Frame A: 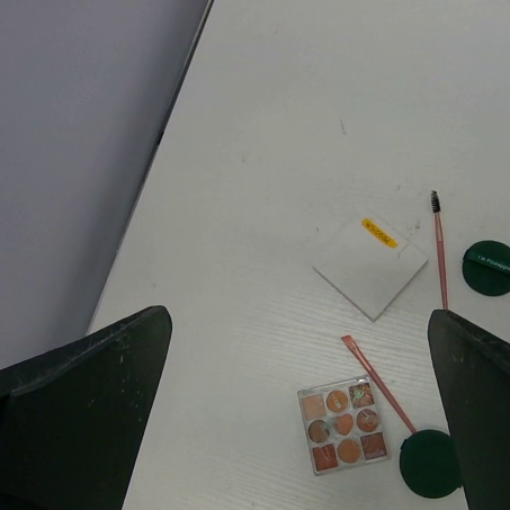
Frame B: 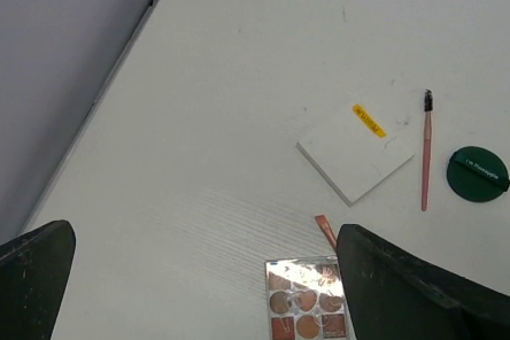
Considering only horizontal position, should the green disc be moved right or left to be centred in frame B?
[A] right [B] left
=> B
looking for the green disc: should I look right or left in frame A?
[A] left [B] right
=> B
